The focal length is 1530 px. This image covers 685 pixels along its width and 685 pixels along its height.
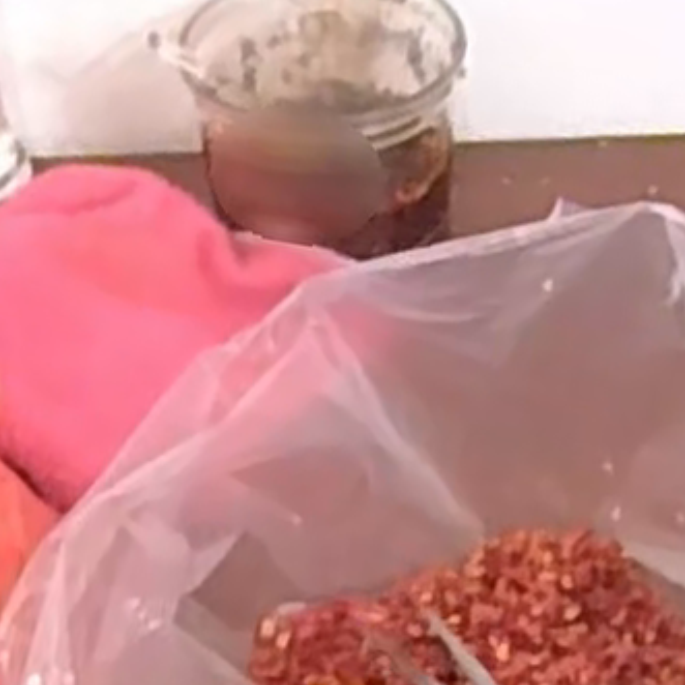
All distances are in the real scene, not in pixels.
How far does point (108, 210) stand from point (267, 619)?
20.4cm

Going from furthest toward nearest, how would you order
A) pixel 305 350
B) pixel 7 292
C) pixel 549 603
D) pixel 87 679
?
pixel 7 292
pixel 549 603
pixel 305 350
pixel 87 679

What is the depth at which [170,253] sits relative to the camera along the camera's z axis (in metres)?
0.590

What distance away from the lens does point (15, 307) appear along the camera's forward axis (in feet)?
1.780

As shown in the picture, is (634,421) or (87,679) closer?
(87,679)

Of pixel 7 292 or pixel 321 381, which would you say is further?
pixel 7 292

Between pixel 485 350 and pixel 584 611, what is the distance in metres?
0.086

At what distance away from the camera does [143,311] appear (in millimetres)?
564

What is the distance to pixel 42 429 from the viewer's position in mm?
501

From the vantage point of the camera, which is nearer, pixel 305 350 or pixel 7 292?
pixel 305 350

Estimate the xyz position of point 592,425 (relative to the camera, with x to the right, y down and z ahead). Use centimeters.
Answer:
(7.4, 2.4, 45.2)

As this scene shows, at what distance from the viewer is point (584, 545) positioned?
1.537 ft

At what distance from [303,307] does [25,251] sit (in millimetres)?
194

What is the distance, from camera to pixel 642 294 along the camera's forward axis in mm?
420

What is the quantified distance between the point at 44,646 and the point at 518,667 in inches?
5.67

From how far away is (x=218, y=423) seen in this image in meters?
0.382

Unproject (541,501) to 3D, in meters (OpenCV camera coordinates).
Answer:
(0.062, 0.050, 0.474)

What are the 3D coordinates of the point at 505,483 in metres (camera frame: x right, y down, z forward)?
(0.050, 0.043, 0.469)

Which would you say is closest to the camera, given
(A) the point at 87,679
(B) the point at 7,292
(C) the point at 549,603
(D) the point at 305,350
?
(A) the point at 87,679

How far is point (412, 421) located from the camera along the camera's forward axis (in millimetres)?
448

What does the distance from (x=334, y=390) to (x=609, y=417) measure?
9.2 cm

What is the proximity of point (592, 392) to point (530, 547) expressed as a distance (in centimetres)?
5.5

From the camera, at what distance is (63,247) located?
57.5cm
